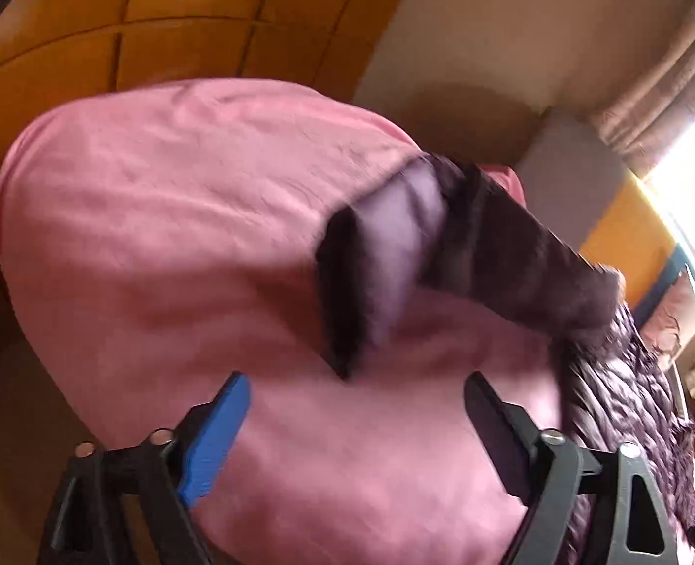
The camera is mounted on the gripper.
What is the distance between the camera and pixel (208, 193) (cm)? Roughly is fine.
about 25 centimeters
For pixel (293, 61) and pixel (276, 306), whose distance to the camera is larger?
pixel (293, 61)
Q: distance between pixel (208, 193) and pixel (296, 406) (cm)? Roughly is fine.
about 20 centimeters
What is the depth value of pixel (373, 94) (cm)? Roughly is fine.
about 127 centimeters
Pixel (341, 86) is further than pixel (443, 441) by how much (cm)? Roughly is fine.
about 103 centimeters
